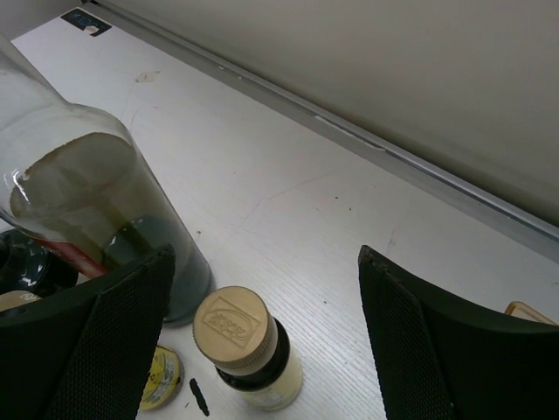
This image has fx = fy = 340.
How far are the pincers' tips from the red label? Use a full sentence.

The distance from the fingertips to the red label is 91 mm.

Give me the side offset to the tall bottle, measured from the fingertips. Use a full sentence.

Laterally, the tall bottle lies away from the gripper tips by 76 mm to the left.

Along the approach axis, how far is the tall bottle ahead of the jaws? Use a full sentence.

The remaining forward travel before the fingers are even with the tall bottle is 15 mm.

